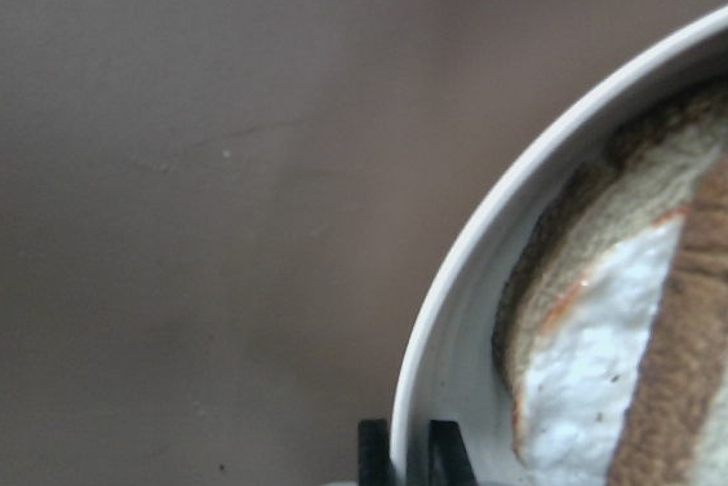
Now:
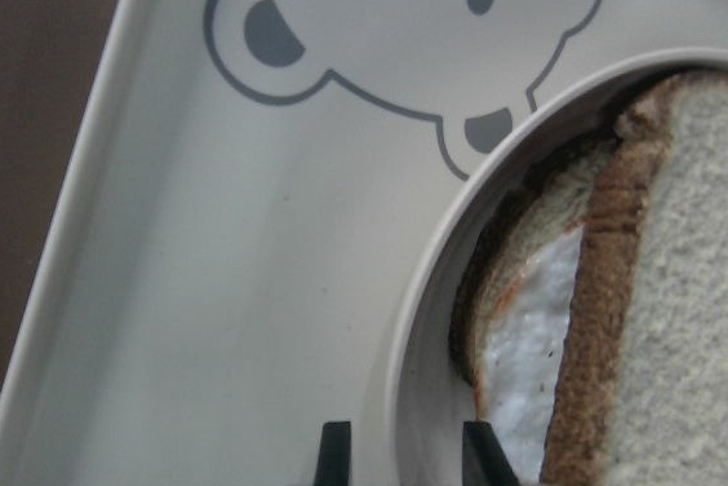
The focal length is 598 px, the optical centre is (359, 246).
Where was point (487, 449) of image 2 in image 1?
on the gripper
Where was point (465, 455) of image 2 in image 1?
on the gripper
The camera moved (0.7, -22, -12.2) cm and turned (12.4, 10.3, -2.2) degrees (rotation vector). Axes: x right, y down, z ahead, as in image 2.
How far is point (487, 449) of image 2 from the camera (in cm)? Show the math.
Match in image 1: it moves with the camera, so can't triangulate
Estimated depth ≈ 14.2 cm
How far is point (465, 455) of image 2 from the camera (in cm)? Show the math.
Match in image 1: it moves with the camera, so can't triangulate
Estimated depth ≈ 15.4 cm
